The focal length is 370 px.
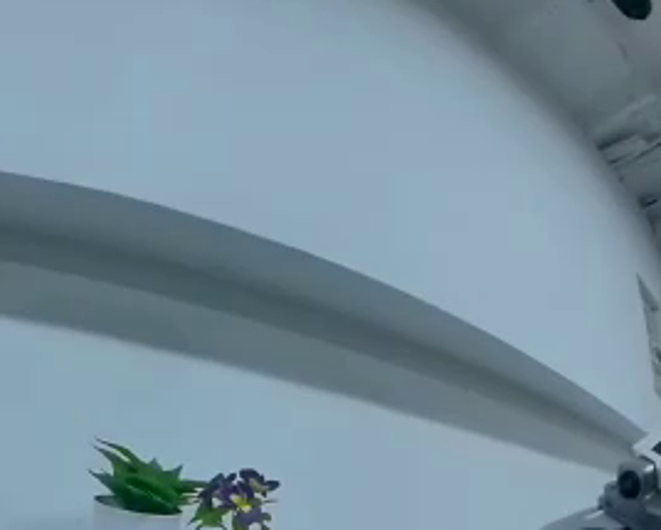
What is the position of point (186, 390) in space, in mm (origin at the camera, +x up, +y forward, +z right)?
(-197, 549, -228)

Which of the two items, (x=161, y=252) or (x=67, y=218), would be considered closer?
(x=67, y=218)

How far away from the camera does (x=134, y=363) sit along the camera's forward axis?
0.519 meters

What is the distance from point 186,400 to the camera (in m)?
0.542

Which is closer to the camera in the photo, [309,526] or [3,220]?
[3,220]

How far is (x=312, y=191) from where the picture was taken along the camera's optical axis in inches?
26.16

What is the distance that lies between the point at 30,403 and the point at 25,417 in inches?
0.97

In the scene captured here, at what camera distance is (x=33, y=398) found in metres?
0.404

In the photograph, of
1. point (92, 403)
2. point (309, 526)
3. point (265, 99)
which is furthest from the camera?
point (265, 99)

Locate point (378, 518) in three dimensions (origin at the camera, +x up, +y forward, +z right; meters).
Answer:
(-0.500, 0.669, 0.133)

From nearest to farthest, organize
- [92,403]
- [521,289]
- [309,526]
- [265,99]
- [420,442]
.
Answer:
1. [92,403]
2. [309,526]
3. [265,99]
4. [420,442]
5. [521,289]

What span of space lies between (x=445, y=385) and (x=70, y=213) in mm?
875

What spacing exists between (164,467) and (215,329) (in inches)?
10.13

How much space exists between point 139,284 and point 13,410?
0.295 m

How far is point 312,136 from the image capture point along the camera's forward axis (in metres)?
0.728

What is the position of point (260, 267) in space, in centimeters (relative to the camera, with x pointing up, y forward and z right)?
(-0.2, 63.9, -11.5)

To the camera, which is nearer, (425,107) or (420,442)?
(420,442)

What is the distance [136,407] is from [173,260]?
0.863 feet

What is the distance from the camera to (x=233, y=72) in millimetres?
705

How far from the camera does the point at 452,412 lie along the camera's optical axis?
903 millimetres

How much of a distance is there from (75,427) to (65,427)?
1.6cm

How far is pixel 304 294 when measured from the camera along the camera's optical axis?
71.6 centimetres

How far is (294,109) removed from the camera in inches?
29.14
